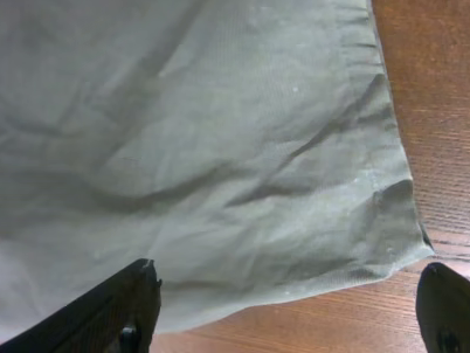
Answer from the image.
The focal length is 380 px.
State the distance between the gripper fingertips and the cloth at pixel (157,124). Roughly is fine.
Looks like 0.17 meters.
